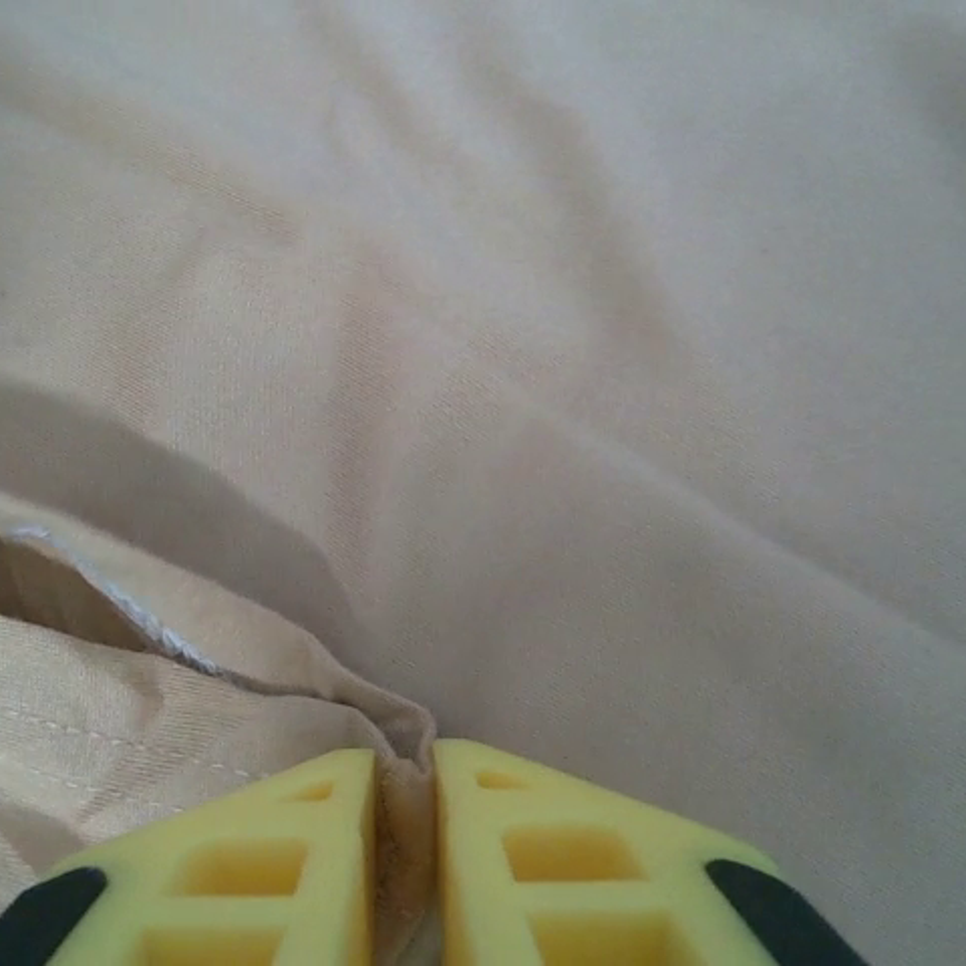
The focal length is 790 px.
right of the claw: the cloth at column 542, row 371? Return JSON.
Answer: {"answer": true}
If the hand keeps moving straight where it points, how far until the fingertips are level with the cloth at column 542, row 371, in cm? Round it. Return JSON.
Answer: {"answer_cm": 3}
